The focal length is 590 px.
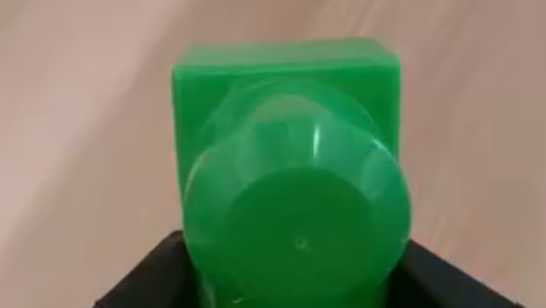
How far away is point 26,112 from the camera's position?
8.24 inches

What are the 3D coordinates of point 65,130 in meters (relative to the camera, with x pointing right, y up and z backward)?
(-0.077, 0.009, -0.210)

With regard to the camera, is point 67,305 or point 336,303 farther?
point 67,305

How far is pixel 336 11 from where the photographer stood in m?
0.242

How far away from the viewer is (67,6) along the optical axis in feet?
0.728

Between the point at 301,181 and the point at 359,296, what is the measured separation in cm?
2.0

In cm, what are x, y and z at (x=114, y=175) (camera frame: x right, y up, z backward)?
(-5.8, -0.8, -21.0)

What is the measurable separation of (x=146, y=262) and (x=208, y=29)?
0.156 m

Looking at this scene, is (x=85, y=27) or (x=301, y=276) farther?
(x=85, y=27)

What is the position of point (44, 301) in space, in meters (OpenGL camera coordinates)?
(-0.079, -0.051, -0.195)

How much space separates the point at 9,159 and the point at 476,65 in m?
0.188

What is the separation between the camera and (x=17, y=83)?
8.31 inches

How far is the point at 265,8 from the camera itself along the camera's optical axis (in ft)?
0.778

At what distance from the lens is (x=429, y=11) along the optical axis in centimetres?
24.9

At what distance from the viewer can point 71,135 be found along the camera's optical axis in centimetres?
21.1

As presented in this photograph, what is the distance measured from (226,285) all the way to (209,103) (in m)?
0.026

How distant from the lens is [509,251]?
231 millimetres

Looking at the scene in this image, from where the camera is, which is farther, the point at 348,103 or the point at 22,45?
the point at 22,45

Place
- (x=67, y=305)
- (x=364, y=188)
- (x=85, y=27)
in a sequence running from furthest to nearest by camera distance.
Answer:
(x=85, y=27) → (x=67, y=305) → (x=364, y=188)

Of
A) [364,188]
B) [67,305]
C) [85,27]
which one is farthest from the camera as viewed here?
[85,27]

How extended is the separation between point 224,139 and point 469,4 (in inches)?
8.28

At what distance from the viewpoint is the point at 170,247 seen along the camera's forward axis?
9.5 centimetres

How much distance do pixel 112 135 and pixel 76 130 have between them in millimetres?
13
